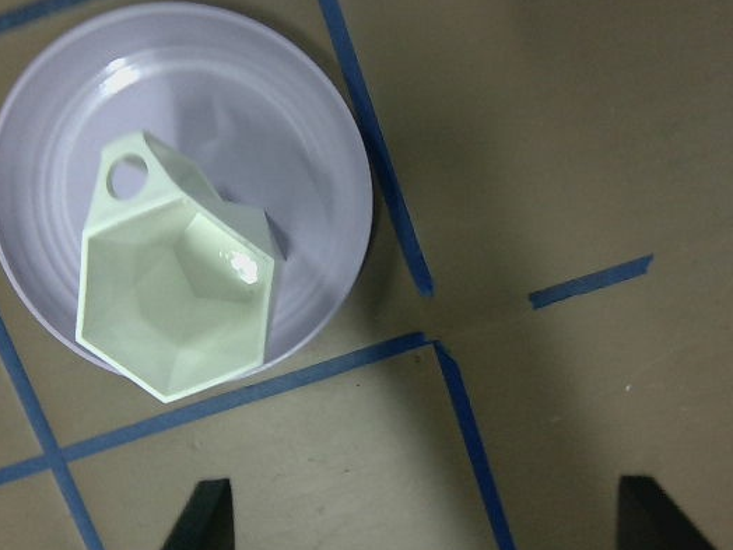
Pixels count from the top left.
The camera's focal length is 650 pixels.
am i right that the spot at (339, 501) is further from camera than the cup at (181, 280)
yes
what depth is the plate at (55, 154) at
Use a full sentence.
The image puts the plate at (55, 154) at a depth of 34.9 cm.
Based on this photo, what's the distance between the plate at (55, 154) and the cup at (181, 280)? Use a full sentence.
A string stretched from the plate at (55, 154) to the cup at (181, 280) would measure 9.6 cm.
